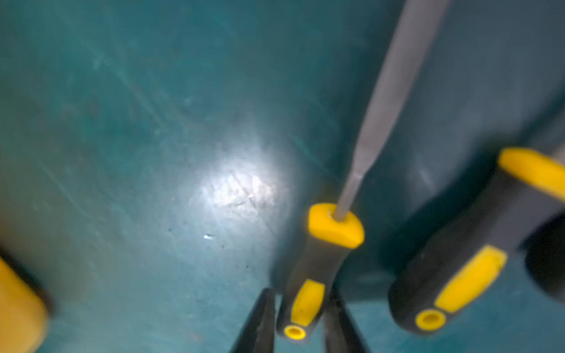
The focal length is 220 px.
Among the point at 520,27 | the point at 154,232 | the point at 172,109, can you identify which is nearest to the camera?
the point at 520,27

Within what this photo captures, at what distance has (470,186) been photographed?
63 millimetres

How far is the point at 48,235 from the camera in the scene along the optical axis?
11.0 cm

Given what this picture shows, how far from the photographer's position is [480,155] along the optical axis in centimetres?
5.9

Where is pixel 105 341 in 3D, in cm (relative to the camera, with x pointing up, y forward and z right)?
(-10.4, 15.1, -11.9)

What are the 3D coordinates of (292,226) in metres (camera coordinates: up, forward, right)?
(-0.017, 0.081, 0.004)

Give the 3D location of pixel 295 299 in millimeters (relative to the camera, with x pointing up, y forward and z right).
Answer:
(-42, 82, 5)

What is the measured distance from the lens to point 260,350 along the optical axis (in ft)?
0.23

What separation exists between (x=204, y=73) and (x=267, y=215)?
0.154ft

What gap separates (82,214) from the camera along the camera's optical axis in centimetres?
9.8

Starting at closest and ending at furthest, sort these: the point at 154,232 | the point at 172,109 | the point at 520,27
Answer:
1. the point at 520,27
2. the point at 172,109
3. the point at 154,232

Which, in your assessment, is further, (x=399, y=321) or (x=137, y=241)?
(x=137, y=241)

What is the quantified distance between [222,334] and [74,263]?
84 millimetres

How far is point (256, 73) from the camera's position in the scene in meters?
0.06

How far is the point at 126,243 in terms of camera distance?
0.334 ft

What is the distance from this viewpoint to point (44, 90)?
0.07 m

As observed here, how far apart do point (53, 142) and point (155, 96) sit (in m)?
0.05

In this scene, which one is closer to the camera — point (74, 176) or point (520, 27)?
point (520, 27)

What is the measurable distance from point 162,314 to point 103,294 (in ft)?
0.11

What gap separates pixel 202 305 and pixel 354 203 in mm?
92

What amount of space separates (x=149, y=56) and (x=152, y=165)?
1.32 inches

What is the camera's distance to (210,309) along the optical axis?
11.3cm

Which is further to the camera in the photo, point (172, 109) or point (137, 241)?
point (137, 241)
